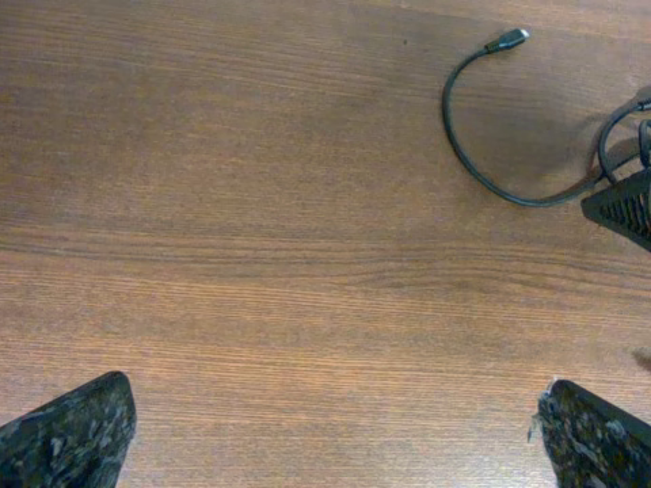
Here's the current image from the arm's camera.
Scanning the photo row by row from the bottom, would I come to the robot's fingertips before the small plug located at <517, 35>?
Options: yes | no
yes
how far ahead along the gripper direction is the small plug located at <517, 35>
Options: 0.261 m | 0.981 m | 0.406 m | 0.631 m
0.406 m
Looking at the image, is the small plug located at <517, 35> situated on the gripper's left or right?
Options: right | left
right
